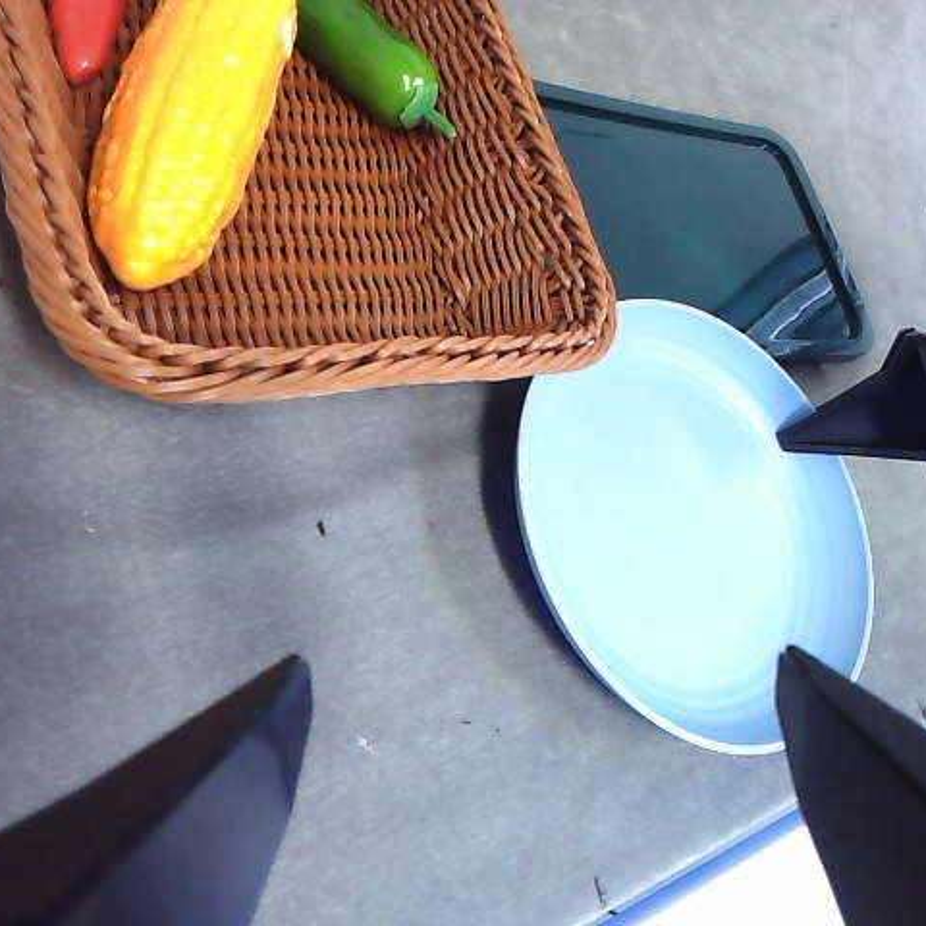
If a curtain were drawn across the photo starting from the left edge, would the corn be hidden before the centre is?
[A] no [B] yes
B
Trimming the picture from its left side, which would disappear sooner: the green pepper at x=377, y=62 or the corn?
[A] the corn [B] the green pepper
A
